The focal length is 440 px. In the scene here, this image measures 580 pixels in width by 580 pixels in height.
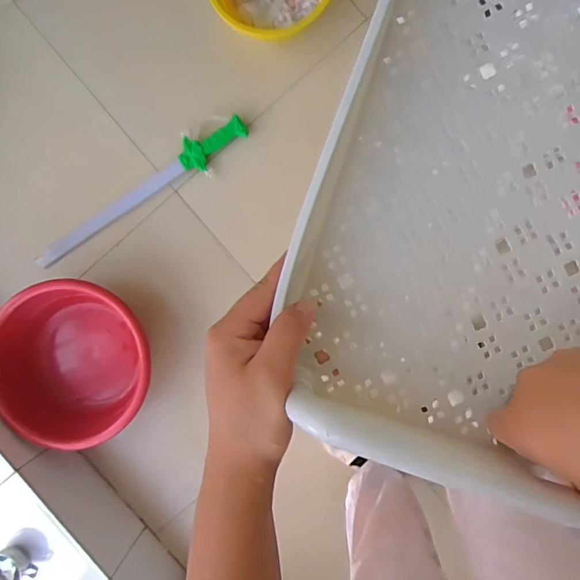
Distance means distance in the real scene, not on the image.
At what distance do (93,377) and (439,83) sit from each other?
1019mm

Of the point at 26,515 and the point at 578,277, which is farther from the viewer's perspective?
the point at 26,515

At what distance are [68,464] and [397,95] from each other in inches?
41.94

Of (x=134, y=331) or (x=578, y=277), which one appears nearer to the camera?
(x=578, y=277)

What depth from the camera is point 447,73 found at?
0.296 meters

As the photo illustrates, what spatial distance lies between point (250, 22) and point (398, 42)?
30.88 inches

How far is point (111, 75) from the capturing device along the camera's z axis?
1034 millimetres

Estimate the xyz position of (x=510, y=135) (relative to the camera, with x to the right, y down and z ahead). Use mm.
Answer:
(148, -104, 299)

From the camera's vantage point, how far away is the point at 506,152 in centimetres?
29.9

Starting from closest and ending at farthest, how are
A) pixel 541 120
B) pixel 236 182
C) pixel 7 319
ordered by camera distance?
pixel 541 120, pixel 7 319, pixel 236 182

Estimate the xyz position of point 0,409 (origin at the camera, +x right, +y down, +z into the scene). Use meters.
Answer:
(-0.616, 0.255, 0.945)

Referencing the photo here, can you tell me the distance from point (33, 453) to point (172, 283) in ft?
1.560

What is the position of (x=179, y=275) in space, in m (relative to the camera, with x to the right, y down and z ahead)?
(-0.277, -0.035, 1.114)

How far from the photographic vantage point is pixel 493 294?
0.997ft

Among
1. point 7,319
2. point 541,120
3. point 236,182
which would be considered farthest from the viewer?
point 236,182

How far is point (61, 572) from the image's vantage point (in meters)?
0.925

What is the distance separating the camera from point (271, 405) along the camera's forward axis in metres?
0.244

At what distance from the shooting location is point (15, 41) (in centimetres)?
99.4

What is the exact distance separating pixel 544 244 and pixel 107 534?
1.027 meters

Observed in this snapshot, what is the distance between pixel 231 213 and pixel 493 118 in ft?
2.648

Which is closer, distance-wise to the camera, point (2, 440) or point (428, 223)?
point (428, 223)

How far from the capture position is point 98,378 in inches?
42.10

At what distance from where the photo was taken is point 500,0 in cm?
29.0
